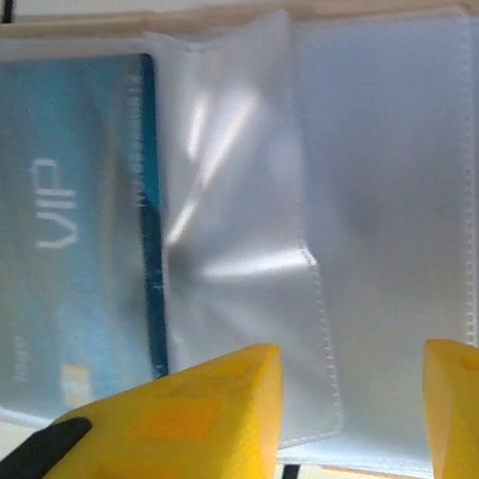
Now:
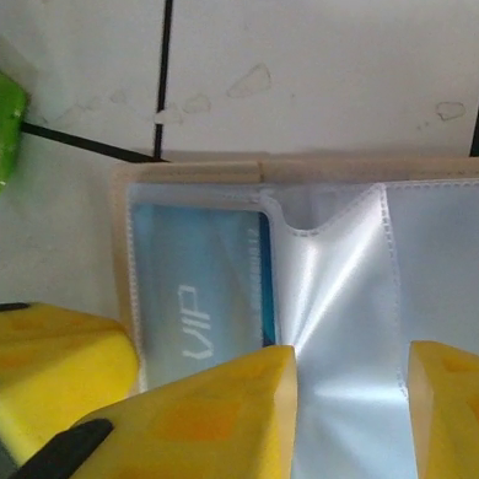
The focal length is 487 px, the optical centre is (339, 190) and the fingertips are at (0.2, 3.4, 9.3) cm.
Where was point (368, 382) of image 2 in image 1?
[267, 251]
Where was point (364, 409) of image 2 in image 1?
[260, 283]
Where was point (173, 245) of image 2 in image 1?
[26, 108]
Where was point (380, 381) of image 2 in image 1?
[279, 250]
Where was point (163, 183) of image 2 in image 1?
[13, 38]
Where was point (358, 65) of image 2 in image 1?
out of view
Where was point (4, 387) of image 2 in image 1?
out of view
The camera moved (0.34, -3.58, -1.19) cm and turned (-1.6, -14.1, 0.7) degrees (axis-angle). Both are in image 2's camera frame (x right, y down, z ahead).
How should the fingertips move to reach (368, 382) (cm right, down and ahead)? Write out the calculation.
Match in image 1: (267, 251)
Lens distortion: small
Without the rotation = (267, 251) rotated by (1.6, 14.1, -0.7) degrees = (388, 237)
Shift in y = 237 - 382 = -145 px
Pixels from centre = 237 - 190 = 47 px
Depth = (focal length * move down - pixels from centre * move ahead) / shift = (487 * (-3.58) - 47 * (-1.19)) / (-145) = (-1743.46 - (-55.93)) / (-145) = -1687.53 / (-145) = 11.6 cm
Right of the camera = (x - centre x) * depth / focal length = (368 - 339) * 11.6 / 487 = 0.7 cm
Down from the camera = (y - centre y) * depth / focal length = (382 - 190) * 11.6 / 487 = 4.6 cm
Offset = (right, down, depth) - fingertips = (0.7, 4.6, 11.6) - (0.2, 3.4, 9.3) = (0.5, 1.2, 2.3) cm
Between the fingers? no
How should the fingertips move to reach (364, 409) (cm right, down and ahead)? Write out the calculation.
Match in image 1: (260, 283)
Lens distortion: small
Without the rotation = (260, 283) rotated by (1.6, 14.1, -0.7) degrees = (382, 268)
Shift in y = 268 - 409 = -141 px
Pixels from centre = 268 - 190 = 78 px
Depth = (focal length * move down - pixels from centre * move ahead) / shift = (487 * (-3.58) - 78 * (-1.19)) / (-141) = (-1743.46 - (-92.82)) / (-141) = -1650.64 / (-141) = 11.7 cm
Right of the camera = (x - centre x) * depth / focal length = (364 - 339) * 11.7 / 487 = 0.6 cm
Down from the camera = (y - centre y) * depth / focal length = (409 - 190) * 11.7 / 487 = 5.3 cm
Offset = (right, down, depth) - fingertips = (0.6, 5.3, 11.7) - (0.2, 3.4, 9.3) = (0.4, 1.9, 2.4) cm
Between the fingers? no
